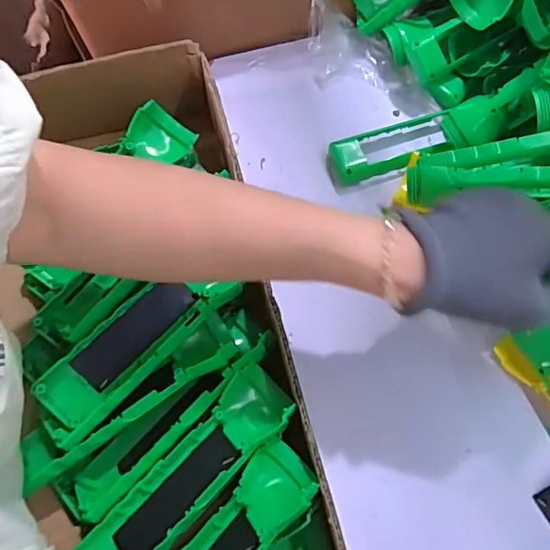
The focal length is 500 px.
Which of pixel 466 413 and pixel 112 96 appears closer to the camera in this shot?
pixel 466 413

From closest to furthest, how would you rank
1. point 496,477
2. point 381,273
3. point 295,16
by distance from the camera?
1. point 381,273
2. point 496,477
3. point 295,16

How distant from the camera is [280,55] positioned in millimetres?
481

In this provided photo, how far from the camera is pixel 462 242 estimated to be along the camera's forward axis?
0.262 m

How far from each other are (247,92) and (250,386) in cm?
27.2

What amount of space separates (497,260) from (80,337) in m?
0.275

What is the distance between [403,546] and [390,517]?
18mm

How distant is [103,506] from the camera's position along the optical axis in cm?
36.5

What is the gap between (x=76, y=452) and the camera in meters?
0.365

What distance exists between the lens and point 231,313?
1.381 feet

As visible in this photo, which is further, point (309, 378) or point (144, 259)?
point (309, 378)

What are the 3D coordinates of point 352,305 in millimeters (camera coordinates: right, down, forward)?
(63, 23, 405)

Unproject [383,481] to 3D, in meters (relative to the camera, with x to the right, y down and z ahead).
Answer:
(0.078, 0.142, 0.370)

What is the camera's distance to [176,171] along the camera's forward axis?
0.955ft

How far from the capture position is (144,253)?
11.69 inches

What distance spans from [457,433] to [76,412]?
0.266 meters

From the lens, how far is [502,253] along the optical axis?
25.4cm

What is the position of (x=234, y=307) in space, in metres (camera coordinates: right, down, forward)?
(-0.031, 0.024, 0.423)

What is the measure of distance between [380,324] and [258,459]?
0.431 feet

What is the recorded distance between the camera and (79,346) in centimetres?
36.8

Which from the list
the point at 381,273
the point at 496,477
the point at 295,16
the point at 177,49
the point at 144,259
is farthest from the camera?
the point at 295,16

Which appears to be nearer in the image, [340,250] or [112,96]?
[340,250]

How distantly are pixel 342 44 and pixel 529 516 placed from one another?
420 millimetres
